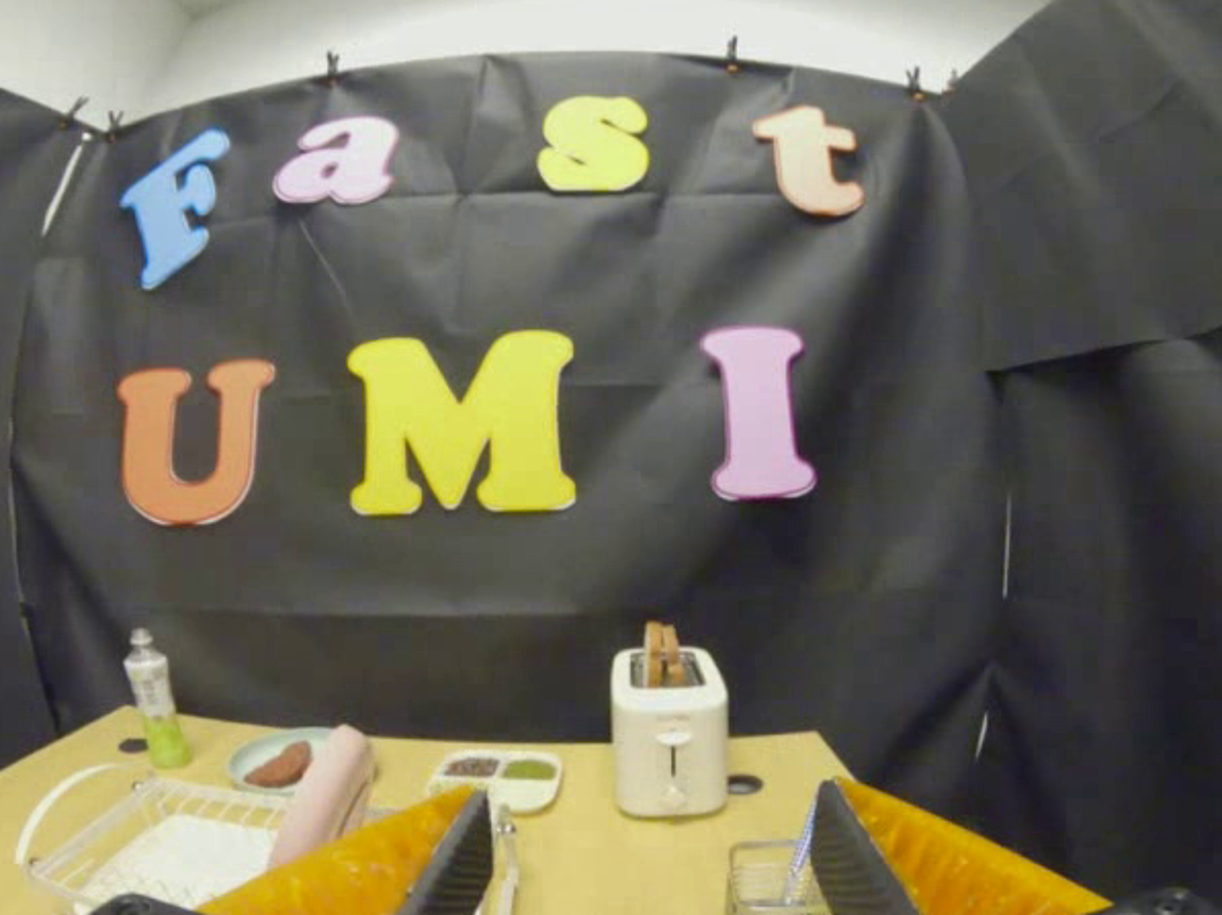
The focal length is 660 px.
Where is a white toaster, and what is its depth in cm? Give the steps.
Position in the image: (672, 721)
Edges: (613, 731), (727, 731)
Apparent span = 727 - 613 = 114 px
True span ~ 11.9 cm
Distance from the camera = focal length * true span / apparent span = 660 * 11.9 / 114 = 68.9 cm
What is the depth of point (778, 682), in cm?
102.6
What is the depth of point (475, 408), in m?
0.933
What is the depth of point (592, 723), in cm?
98.2
